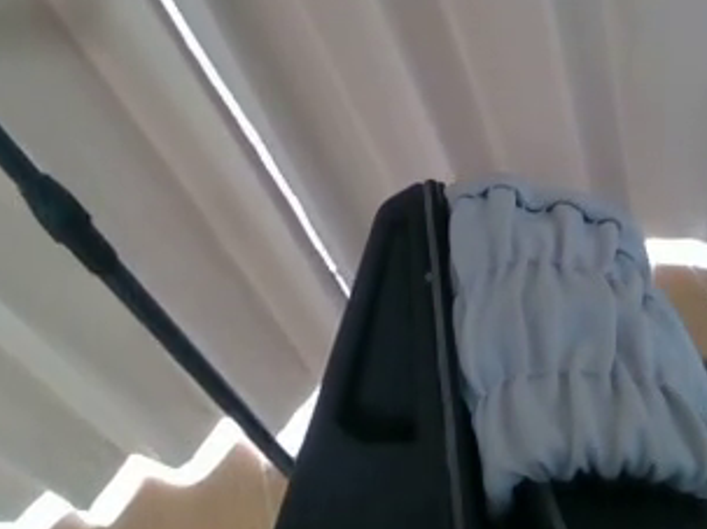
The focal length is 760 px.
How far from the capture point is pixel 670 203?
1.27 meters

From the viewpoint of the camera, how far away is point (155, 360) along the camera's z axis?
129.8 centimetres

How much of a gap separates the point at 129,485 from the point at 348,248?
738 mm

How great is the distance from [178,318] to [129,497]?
53.8cm

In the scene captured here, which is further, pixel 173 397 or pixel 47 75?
pixel 173 397

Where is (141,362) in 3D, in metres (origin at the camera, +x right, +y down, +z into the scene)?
(-0.345, 0.158, 1.287)

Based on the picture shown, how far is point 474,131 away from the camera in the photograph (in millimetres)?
1072

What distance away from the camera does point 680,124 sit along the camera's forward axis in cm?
113.2

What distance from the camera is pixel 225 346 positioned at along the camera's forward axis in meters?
1.26

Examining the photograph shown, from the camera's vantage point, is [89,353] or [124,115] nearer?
[124,115]

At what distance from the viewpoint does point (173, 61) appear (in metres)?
0.86

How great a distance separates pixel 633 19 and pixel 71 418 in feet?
3.68

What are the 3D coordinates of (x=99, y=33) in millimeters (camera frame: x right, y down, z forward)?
(-280, -257, 863)

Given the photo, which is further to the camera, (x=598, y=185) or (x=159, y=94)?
(x=598, y=185)

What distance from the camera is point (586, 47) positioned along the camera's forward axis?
993 mm

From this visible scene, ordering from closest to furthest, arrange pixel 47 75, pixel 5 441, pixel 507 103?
pixel 47 75 < pixel 507 103 < pixel 5 441

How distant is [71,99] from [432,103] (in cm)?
44.0

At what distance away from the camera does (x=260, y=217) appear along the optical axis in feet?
3.48

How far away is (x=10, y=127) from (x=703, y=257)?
111.7 cm

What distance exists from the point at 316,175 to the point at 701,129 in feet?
1.95

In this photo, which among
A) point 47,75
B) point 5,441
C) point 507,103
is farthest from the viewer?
point 5,441

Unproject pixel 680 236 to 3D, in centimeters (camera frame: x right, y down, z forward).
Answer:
(57.6, -5.0, 132.9)

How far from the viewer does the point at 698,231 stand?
131.8 cm
